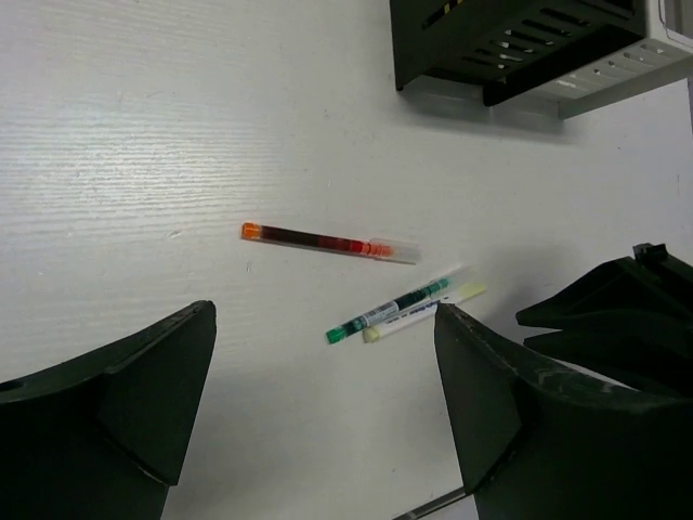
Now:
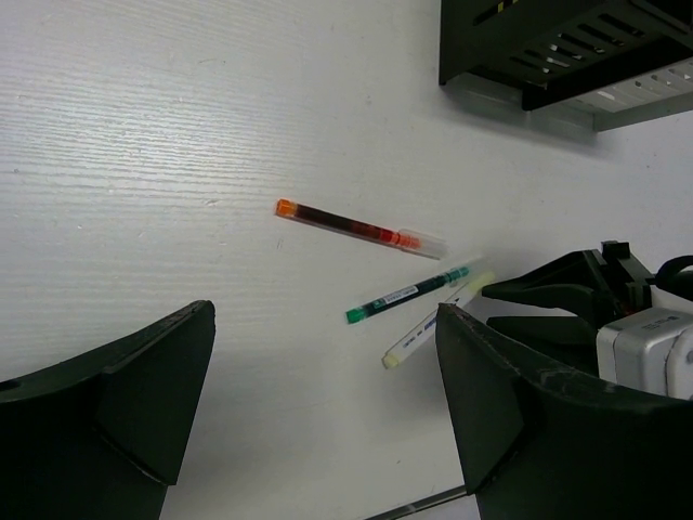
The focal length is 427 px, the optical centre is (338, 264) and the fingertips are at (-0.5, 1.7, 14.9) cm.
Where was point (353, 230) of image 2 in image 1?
[321, 244]
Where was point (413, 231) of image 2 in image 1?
[383, 239]
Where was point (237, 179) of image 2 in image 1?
[199, 207]
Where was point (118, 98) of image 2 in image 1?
[68, 140]
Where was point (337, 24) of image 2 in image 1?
[286, 42]
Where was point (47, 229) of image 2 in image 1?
[6, 279]
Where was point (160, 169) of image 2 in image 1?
[119, 206]
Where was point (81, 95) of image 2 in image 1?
[30, 142]
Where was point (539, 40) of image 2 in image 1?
[487, 38]
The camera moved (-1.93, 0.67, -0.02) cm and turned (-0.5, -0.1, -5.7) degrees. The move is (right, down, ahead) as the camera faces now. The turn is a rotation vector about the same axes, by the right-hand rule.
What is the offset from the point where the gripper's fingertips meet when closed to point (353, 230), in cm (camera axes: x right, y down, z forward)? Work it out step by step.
Same point in image 1: (321, 244)
Lens distortion: small
Corrected for the turn = (321, 244) rotated by (0.5, 0.1, 5.7) degrees = (324, 239)
Disparity in x = 324 − 353 = -29 px
Pixels from centre = 324 − 338 = -14 px
Depth = (focal length × move right − pixels from centre × move ahead) ÷ disparity = (427 × (-1.93) − (-14) × (-0.02)) ÷ (-29) = (-824.11 − 0.28) ÷ (-29) = -824.39 ÷ (-29) = 28.4 cm
Right of the camera = (x − centre x) × depth ÷ focal length = (353 − 338) × 28.4 ÷ 427 = 1.0 cm
Down from the camera = (y − centre y) × depth ÷ focal length = (230 − 264) × 28.4 ÷ 427 = -2.3 cm
From the fingertips = (right, down, depth) − fingertips = (1.0, -2.3, 28.4) − (-0.5, 1.7, 14.9) = (1.5, -4.0, 13.5) cm
Is that point where the fingertips would close? no
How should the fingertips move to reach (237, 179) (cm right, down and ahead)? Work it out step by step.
Same point in image 1: (199, 207)
Lens distortion: small
Corrected for the turn = (199, 207) rotated by (0.5, 0.1, 5.7) degrees = (206, 190)
Disparity in x = 206 − 237 = -31 px
Pixels from centre = 206 − 338 = -132 px
Depth = (focal length × move right − pixels from centre × move ahead) ÷ disparity = (427 × (-1.93) − (-132) × (-0.02)) ÷ (-31) = (-824.11 − 2.64) ÷ (-31) = -826.75 ÷ (-31) = 26.7 cm
Right of the camera = (x − centre x) × depth ÷ focal length = (237 − 338) × 26.7 ÷ 427 = -6.3 cm
Down from the camera = (y − centre y) × depth ÷ focal length = (179 − 264) × 26.7 ÷ 427 = -5.3 cm
From the fingertips = (right, down, depth) − fingertips = (-6.3, -5.3, 26.7) − (-0.5, 1.7, 14.9) = (-5.8, -7.0, 11.8) cm
Is that point where the fingertips would close? no
